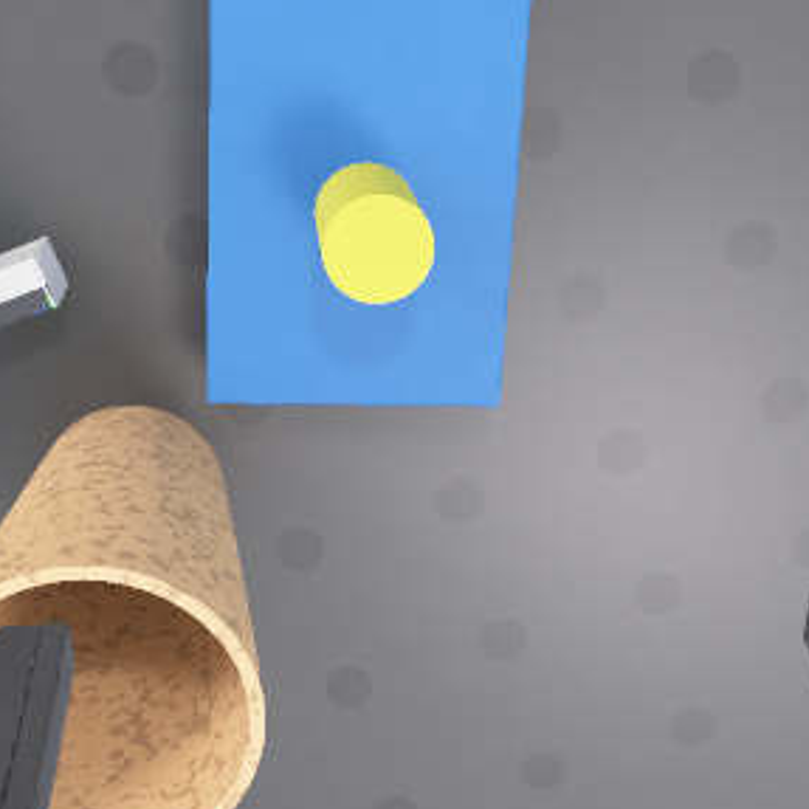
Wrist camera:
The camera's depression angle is 68°.
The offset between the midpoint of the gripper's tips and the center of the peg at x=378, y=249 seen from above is 0.6 cm.
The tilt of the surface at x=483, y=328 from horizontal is 0°.
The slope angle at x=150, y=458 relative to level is 84°.
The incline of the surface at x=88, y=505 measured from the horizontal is 85°.
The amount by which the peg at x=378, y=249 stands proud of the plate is 2.8 cm.
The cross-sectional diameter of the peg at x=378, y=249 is 2.0 cm.
